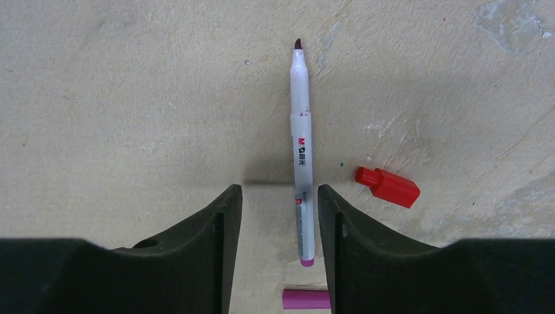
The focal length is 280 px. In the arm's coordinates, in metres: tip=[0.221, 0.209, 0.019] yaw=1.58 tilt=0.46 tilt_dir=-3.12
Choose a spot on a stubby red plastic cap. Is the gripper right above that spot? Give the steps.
Stubby red plastic cap: at (387, 186)
Going straight down, the gripper lands at: (280, 181)
Offset right in the picture ≈ 0.056 m
Offset up in the picture ≈ 0.002 m
Picture right, in the arm's axes = (cos(yaw), sin(yaw)) = (cos(1.58), sin(1.58)) = (-0.009, 1.000)
Picture up, in the arm's axes = (-sin(yaw), cos(yaw)) = (-1.000, -0.009)
Move = offset right × picture right + offset up × picture up = 0.056 × (-0.009, 1.000) + 0.002 × (-1.000, -0.009) = (-0.003, 0.056) m
New position = tip + move = (0.221, 0.209) + (-0.003, 0.056) = (0.218, 0.265) m
Distance to move = √((-0.003)² + 0.056²) = 0.056 m
Lined up (within 0.02 m)? 0.056 ≥ 0.02, so no
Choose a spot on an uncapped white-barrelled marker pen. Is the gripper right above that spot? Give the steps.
Uncapped white-barrelled marker pen: at (301, 150)
Going straight down, the gripper lands at: (280, 181)
Offset right in the picture ≈ 0.011 m
Offset up in the picture ≈ 0.021 m
Picture right, in the arm's axes = (cos(yaw), sin(yaw)) = (cos(1.58), sin(1.58)) = (-0.009, 1.000)
Picture up, in the arm's axes = (-sin(yaw), cos(yaw)) = (-1.000, -0.009)
Move = offset right × picture right + offset up × picture up = 0.011 × (-0.009, 1.000) + 0.021 × (-1.000, -0.009) = (-0.021, 0.011) m
New position = tip + move = (0.221, 0.209) + (-0.021, 0.011) = (0.200, 0.220) m
Distance to move = √((-0.021)² + 0.011²) = 0.024 m
Lined up (within 0.02 m)? 0.024 ≥ 0.02, so no
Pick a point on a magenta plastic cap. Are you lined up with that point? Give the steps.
Magenta plastic cap: at (305, 299)
Going straight down, the gripper lands at: (280, 181)
Offset right in the picture ≈ 0.017 m
Offset up in the picture ≈ -0.093 m
Picture right, in the arm's axes = (cos(yaw), sin(yaw)) = (cos(1.58), sin(1.58)) = (-0.009, 1.000)
Picture up, in the arm's axes = (-sin(yaw), cos(yaw)) = (-1.000, -0.009)
Move = offset right × picture right + offset up × picture up = 0.017 × (-0.009, 1.000) + (-0.093) × (-1.000, -0.009) = (0.093, 0.018) m
New position = tip + move = (0.221, 0.209) + (0.093, 0.018) = (0.314, 0.227) m
Distance to move = √(0.093² + 0.018²) = 0.095 m
Lined up (within 0.02 m)? 0.095 ≥ 0.02, so no
